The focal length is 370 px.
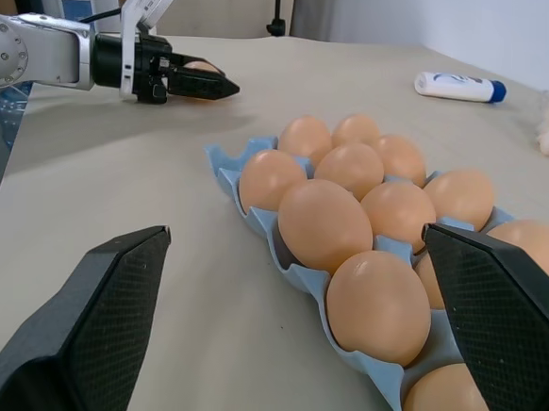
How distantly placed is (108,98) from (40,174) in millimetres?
169

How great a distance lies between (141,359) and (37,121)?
34.3 centimetres

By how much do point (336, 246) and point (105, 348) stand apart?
0.12 metres

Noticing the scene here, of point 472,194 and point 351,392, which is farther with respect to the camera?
point 472,194

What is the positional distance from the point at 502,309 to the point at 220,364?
0.12m

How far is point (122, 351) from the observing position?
7.2 cm

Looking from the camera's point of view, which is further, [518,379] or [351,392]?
[351,392]

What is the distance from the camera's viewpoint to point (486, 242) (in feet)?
0.26

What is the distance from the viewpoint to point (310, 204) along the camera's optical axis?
18.2 cm

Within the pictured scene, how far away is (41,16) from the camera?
339mm

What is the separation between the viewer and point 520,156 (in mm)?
394

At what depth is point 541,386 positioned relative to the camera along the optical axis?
5.9 cm

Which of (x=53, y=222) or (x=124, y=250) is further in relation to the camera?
(x=53, y=222)

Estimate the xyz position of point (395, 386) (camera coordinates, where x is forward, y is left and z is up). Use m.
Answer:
(0.129, -0.043, -0.064)

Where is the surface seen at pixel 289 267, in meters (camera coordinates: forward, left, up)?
(0.186, -0.008, -0.031)

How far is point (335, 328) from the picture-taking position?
151 mm

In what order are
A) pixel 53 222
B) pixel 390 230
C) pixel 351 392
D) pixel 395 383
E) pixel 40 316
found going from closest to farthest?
pixel 40 316, pixel 395 383, pixel 351 392, pixel 390 230, pixel 53 222

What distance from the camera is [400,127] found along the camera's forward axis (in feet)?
1.40

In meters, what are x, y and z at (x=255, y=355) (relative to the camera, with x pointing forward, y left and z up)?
(0.167, 0.009, -0.068)

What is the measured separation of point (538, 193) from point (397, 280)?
260mm

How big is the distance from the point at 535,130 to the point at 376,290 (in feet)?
1.36

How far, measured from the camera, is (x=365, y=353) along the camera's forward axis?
5.69 inches

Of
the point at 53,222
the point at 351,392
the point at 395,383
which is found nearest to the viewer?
the point at 395,383
